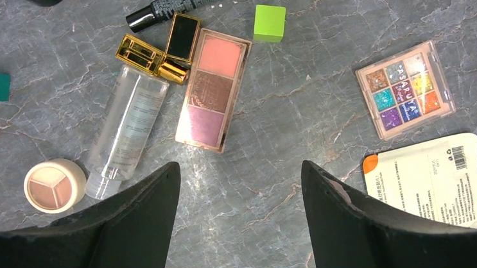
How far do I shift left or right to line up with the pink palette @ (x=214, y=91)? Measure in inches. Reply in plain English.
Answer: Laterally, the pink palette @ (x=214, y=91) lies away from the gripper tips by 0.9 inches to the left.
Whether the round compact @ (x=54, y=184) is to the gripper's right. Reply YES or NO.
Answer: NO
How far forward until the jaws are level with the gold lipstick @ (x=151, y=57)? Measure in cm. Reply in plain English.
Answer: The approach-axis offset between the TCP and the gold lipstick @ (x=151, y=57) is 12.0 centimetres.
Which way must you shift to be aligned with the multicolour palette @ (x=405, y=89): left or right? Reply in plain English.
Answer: To grasp the multicolour palette @ (x=405, y=89), the jaws have to slide right.
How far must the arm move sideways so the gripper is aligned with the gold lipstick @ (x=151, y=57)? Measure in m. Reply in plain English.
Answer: I need to move sideways to line up with the gold lipstick @ (x=151, y=57), and the move is 0.075 metres to the left.
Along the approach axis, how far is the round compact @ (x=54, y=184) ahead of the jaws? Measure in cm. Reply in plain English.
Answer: The axial distance from the jaws to the round compact @ (x=54, y=184) is 4.6 centimetres.
